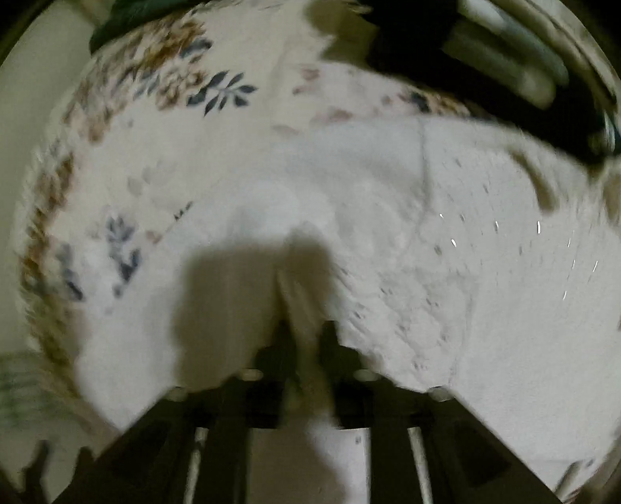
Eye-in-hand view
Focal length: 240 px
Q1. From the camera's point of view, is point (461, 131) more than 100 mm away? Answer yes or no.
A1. yes

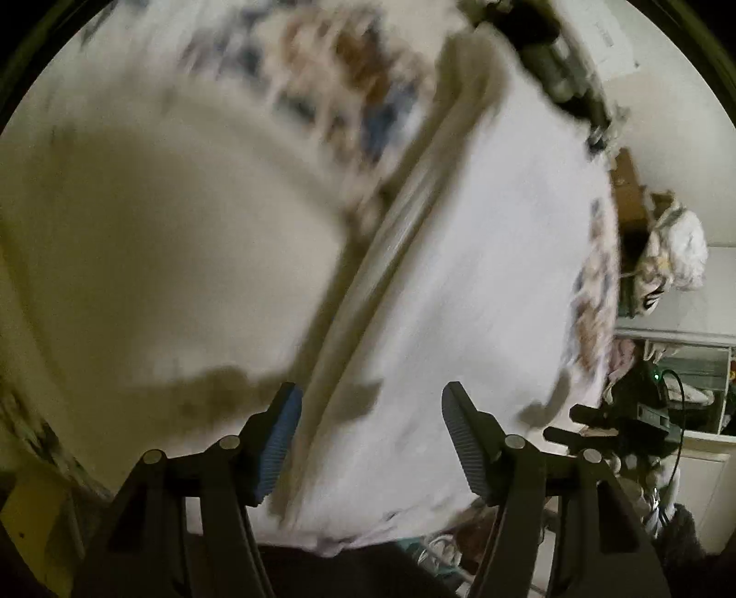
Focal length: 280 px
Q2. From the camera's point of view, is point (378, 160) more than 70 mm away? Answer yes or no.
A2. yes

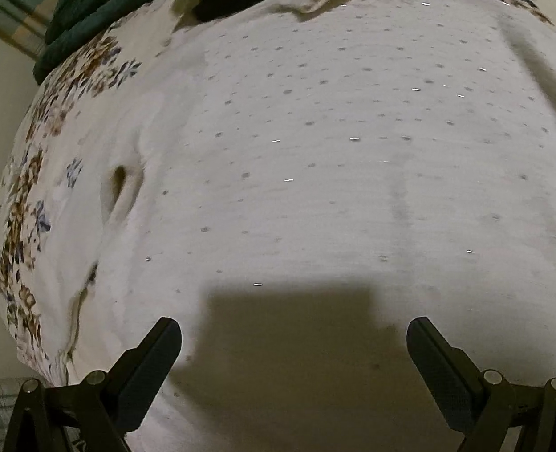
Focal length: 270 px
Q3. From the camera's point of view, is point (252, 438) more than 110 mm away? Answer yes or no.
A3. yes

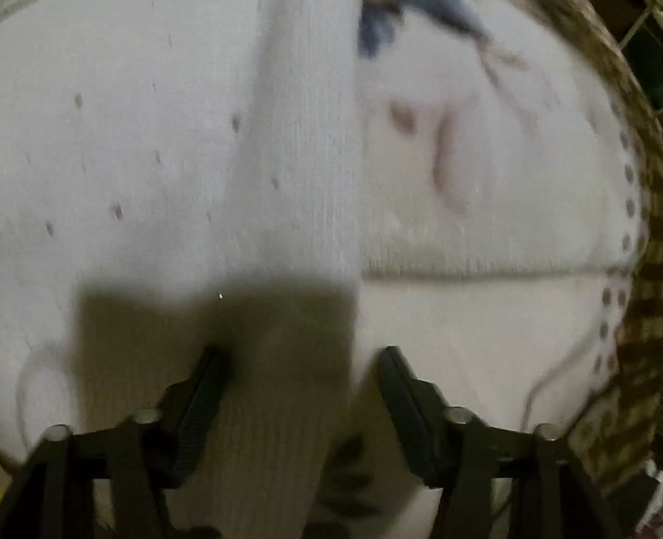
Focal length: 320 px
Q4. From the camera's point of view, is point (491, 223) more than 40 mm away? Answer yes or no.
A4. yes

